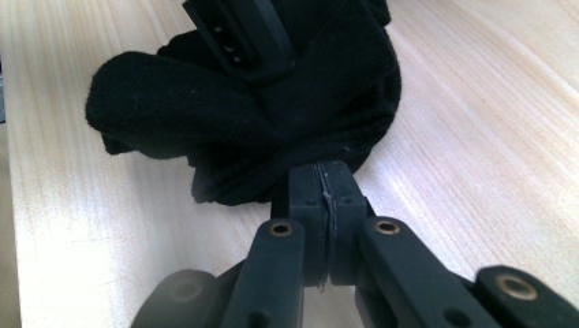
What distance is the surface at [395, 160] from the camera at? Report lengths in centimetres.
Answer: The surface at [395, 160] sits about 11.6cm away.
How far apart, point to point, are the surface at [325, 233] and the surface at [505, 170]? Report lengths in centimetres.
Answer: That's roughly 8.6cm.
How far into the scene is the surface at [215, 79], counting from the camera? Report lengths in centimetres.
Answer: Close to 7.7cm.
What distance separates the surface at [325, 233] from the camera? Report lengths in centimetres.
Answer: Approximately 6.7cm.
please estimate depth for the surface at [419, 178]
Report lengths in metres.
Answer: About 0.112m from the camera.
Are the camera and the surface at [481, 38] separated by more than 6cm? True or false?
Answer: True.
